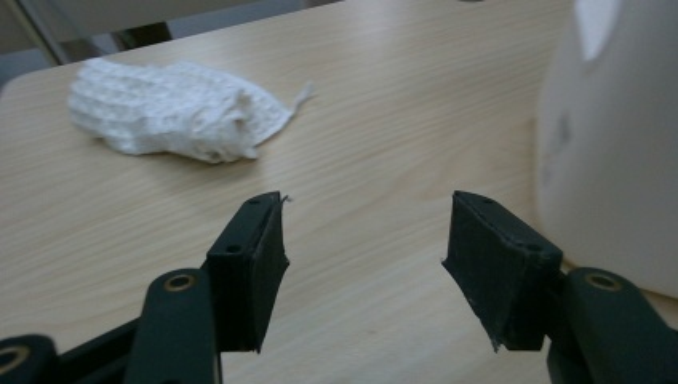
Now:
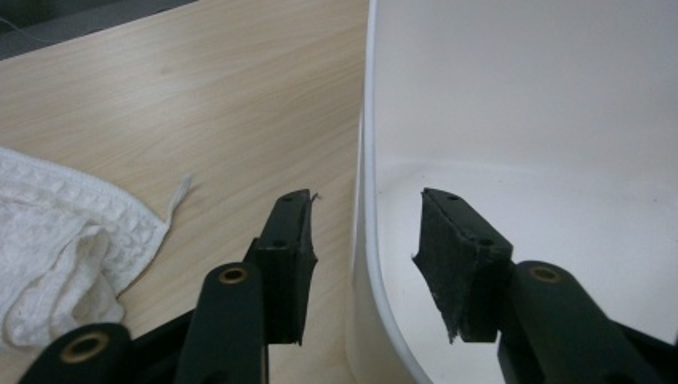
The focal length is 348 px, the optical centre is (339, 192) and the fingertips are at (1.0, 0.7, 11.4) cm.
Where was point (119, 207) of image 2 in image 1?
[258, 95]
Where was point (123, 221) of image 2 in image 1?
[262, 103]
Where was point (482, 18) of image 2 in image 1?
out of view
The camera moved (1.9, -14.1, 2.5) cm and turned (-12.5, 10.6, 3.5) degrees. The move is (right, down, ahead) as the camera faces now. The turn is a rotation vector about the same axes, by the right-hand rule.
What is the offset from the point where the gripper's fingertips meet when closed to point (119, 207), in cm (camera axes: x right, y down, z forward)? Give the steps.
Match in image 1: (258, 95)
Lens distortion: small
Without the rotation = (258, 95) rotated by (12.5, -10.6, -3.5) degrees = (165, 4)
Disparity in y = 4 - 207 = -203 px
Pixels from centre = 4 - 192 = -188 px
Depth = (focal length * move down - pixels from centre * move ahead) / disparity = (348 * (-14.1) - (-188) * 2.5) / (-203) = (-4906.8 - (-470)) / (-203) = -4436.8 / (-203) = 21.9 cm
Right of the camera: about -14.0 cm
Down from the camera: about 0.9 cm
Offset = (right, down, depth) - fingertips = (-14.0, 0.9, 21.9) - (1.0, 0.7, 11.4) = (-15.0, 0.2, 10.5) cm
Between the fingers? no
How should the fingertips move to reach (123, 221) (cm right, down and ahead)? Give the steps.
Match in image 1: (262, 103)
Lens distortion: small
Without the rotation = (262, 103) rotated by (12.5, -10.6, -3.5) degrees = (171, 14)
Disparity in y = 14 - 221 = -207 px
Pixels from centre = 14 - 192 = -178 px
Depth = (focal length * move down - pixels from centre * move ahead) / disparity = (348 * (-14.1) - (-178) * 2.5) / (-207) = (-4906.8 - (-445)) / (-207) = -4461.8 / (-207) = 21.6 cm
Right of the camera = (x - centre x) * depth / focal length = (123 - 339) * 21.6 / 348 = -13.4 cm
Down from the camera = (y - centre y) * depth / focal length = (221 - 192) * 21.6 / 348 = 1.8 cm
Offset = (right, down, depth) - fingertips = (-13.4, 1.8, 21.6) - (1.0, 0.7, 11.4) = (-14.4, 1.1, 10.2) cm
Between the fingers? no
